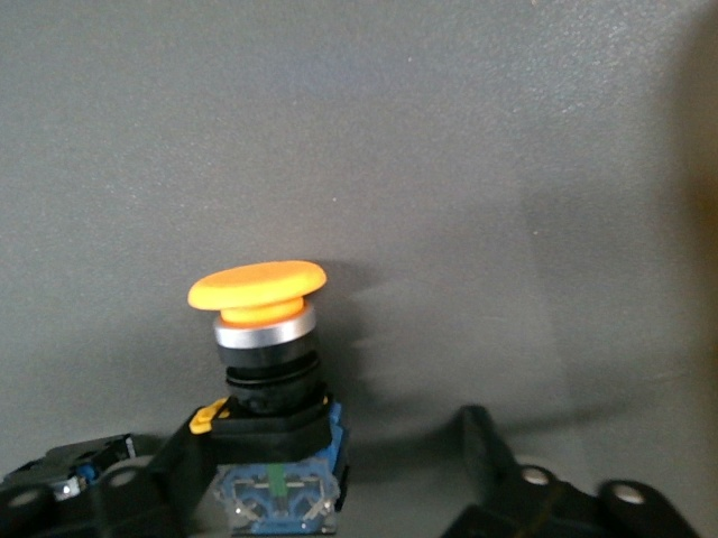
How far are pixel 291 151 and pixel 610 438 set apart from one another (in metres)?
0.141

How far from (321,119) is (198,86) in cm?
4.1

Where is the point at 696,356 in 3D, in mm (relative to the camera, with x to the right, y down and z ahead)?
(106, 27, 136)

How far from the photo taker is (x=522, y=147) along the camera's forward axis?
0.432 ft

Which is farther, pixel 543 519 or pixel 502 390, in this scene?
pixel 502 390

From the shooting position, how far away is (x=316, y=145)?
13.7 centimetres

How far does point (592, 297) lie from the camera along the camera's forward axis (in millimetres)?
136

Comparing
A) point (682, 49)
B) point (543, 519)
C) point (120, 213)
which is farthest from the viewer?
point (120, 213)

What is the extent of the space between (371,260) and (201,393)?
0.077 meters

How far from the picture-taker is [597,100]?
12.8 cm

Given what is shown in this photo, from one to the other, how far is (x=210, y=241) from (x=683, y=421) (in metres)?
0.166

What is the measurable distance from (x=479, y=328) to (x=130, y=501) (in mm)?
106

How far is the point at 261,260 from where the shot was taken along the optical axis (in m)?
0.144

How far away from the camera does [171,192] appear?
143 mm

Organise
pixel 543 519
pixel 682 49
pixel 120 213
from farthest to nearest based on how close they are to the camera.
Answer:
pixel 120 213
pixel 682 49
pixel 543 519

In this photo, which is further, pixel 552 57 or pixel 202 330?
pixel 202 330

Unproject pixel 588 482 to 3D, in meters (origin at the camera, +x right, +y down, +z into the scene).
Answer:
(0.076, 0.072, 0.145)

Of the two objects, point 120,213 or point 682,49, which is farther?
point 120,213

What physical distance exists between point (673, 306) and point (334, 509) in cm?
12.3

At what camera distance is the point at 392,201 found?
0.137 meters

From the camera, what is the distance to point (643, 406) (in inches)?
5.50

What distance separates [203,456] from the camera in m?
0.131

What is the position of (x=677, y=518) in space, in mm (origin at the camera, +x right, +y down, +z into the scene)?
(66, 52, 90)
